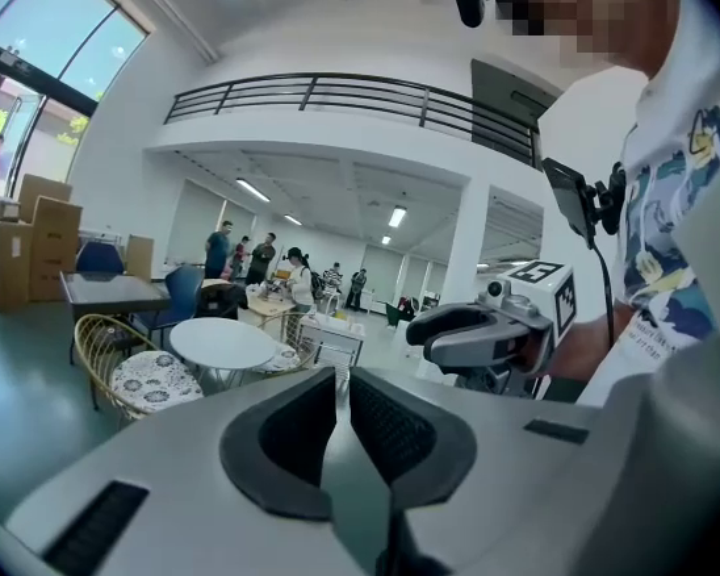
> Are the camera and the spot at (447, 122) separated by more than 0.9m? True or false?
True.
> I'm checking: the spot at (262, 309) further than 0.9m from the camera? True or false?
True.
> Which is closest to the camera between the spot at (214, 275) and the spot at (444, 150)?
The spot at (444, 150).
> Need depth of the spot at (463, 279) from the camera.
2.20m.
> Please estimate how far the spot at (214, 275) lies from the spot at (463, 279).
4.19m.
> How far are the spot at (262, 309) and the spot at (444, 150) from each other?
2.95m.
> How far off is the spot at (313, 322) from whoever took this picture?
2.21m.
